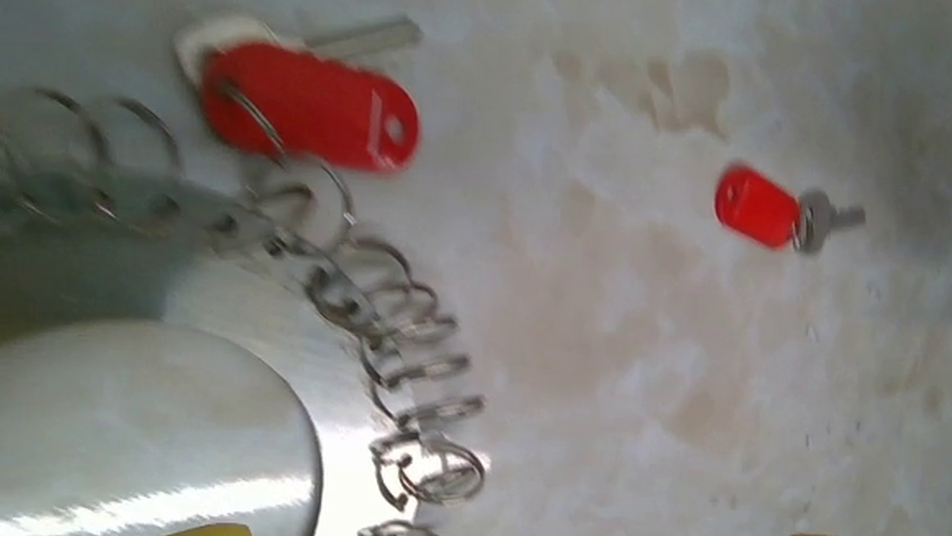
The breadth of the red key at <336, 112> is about 2 cm.
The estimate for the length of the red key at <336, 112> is 5 cm.
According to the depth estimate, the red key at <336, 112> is 14 cm from the camera.
